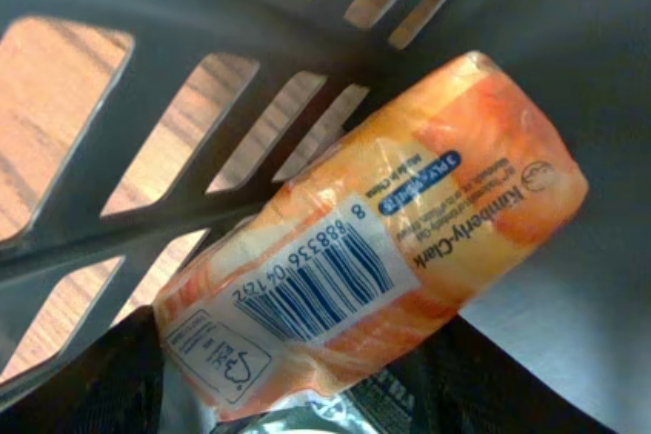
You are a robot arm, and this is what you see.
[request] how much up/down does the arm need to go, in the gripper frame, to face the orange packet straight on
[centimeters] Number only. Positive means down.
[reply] -3.8
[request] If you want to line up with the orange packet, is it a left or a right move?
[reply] right
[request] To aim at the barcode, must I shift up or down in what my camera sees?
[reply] up
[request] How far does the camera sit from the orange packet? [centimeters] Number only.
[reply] 6.9
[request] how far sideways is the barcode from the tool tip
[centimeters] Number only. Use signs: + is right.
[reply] +0.8
